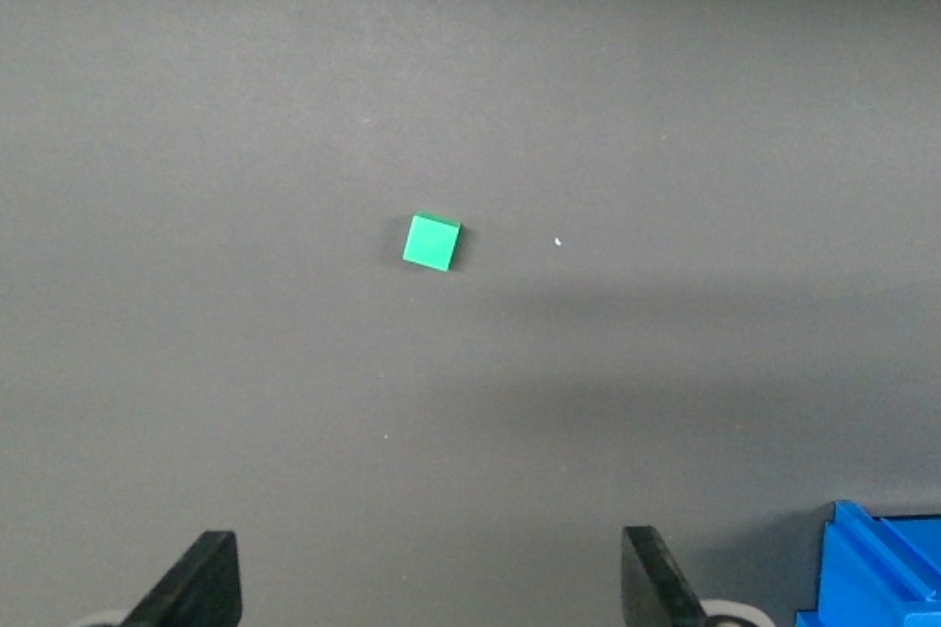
For alignment with the green cube located at [432, 235], is a left correction of the hand required? Return a boolean.
True

State the up/down offset of the green cube located at [432, 235] from the gripper's pointing line in the tool frame. Give it in cm. Use a full sentence.
The up/down move of the end effector in its own frame that lines it up with the green cube located at [432, 235] is 9.9cm up.

What is the depth gap between the gripper fingertips and the green cube located at [432, 235], along the approach direction only? Give it in cm. Use a full sentence.
The axial distance from the jaws to the green cube located at [432, 235] is 35.2cm.

